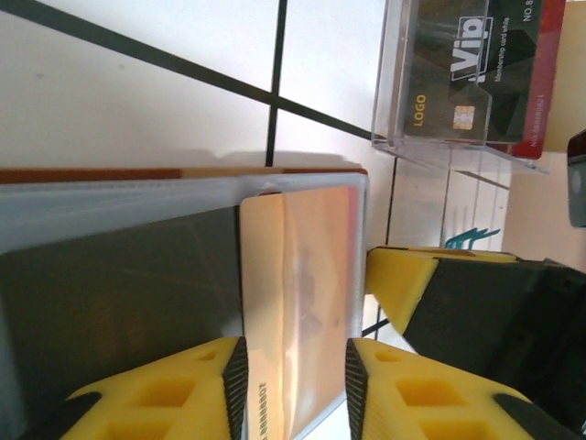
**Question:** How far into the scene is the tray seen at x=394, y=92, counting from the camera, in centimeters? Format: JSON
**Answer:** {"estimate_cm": 17.5}

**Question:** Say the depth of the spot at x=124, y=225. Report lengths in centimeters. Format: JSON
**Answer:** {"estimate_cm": 7.6}

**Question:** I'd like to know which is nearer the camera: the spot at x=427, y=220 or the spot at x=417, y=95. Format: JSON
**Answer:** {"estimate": "spot at x=417, y=95"}

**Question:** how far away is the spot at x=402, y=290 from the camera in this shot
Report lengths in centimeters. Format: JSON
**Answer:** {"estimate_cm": 15.3}

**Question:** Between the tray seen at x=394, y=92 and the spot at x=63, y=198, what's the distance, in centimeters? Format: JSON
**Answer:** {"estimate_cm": 15.4}

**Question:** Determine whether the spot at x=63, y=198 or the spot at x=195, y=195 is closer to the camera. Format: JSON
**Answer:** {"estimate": "spot at x=63, y=198"}

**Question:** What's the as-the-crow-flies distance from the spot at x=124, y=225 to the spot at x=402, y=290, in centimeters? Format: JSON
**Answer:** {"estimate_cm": 11.6}

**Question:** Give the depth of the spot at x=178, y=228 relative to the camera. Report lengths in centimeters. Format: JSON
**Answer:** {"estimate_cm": 8.5}

